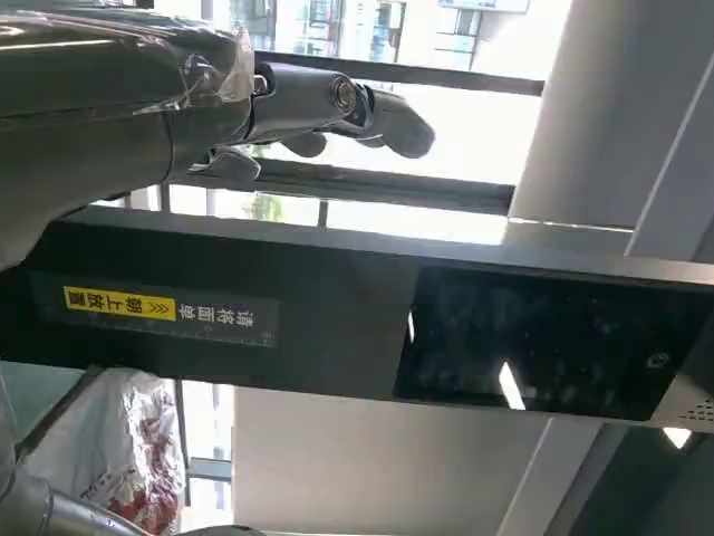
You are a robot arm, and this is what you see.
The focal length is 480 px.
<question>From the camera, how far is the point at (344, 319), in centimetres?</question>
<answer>39.0 centimetres</answer>
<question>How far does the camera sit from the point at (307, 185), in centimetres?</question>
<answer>186.5 centimetres</answer>
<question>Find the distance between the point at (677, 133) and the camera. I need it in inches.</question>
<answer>64.3 inches</answer>
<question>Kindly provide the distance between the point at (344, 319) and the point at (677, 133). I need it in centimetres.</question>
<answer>170.3 centimetres</answer>
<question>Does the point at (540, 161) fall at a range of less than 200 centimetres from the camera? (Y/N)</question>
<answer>Y</answer>
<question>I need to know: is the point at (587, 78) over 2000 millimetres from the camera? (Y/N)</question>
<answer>N</answer>
